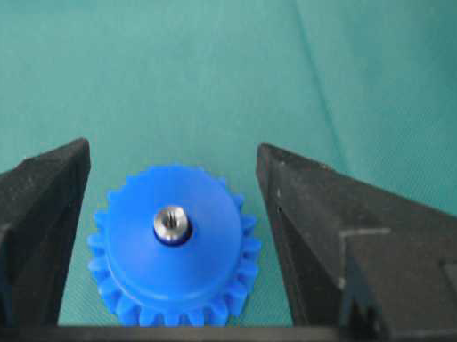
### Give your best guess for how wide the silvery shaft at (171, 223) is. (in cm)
~1.3 cm

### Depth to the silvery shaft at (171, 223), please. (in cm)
~20.0 cm

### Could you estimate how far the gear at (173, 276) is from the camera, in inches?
~7.7 in

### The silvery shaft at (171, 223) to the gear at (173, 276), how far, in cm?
~1.8 cm

